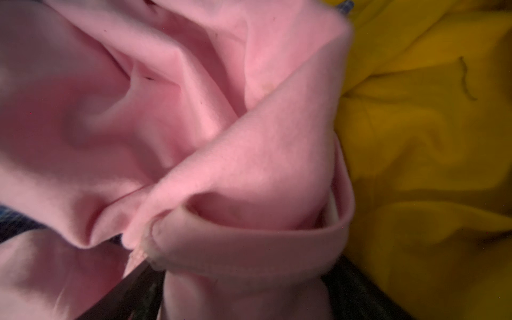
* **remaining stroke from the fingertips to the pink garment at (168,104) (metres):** 0.048
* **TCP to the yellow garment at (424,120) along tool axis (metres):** 0.021
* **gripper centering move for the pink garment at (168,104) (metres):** left by 0.046; up by 0.065
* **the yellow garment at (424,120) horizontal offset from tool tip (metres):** right by 0.086
